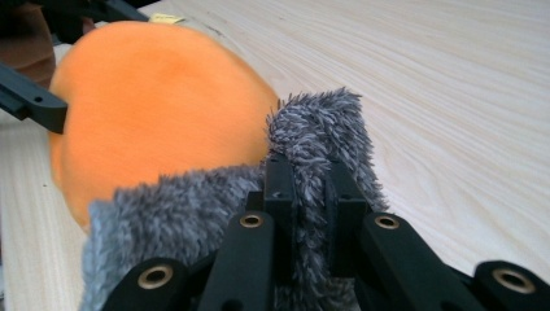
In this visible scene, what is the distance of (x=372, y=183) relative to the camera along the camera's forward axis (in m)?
0.110

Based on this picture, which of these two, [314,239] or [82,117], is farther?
[82,117]

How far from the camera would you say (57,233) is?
18.9 centimetres

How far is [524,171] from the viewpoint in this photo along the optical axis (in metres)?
0.183

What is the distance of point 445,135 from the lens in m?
0.210

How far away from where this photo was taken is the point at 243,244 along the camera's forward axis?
0.201 ft

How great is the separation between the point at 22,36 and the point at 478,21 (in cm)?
42.1

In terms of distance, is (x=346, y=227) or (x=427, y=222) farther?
(x=427, y=222)

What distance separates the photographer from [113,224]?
0.280 feet

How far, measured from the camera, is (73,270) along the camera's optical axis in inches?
6.70

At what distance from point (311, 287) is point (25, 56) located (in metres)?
0.217

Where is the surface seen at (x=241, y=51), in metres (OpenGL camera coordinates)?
(-0.038, 0.122, -0.329)

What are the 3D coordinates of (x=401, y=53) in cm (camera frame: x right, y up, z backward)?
(13.1, 10.5, -29.0)

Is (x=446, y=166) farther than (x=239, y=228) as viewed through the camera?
Yes

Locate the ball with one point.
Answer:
(156, 97)

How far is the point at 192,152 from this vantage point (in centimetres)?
13.9

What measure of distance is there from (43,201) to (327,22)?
13.64 inches

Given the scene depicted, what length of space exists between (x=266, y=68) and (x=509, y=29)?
26.2 cm
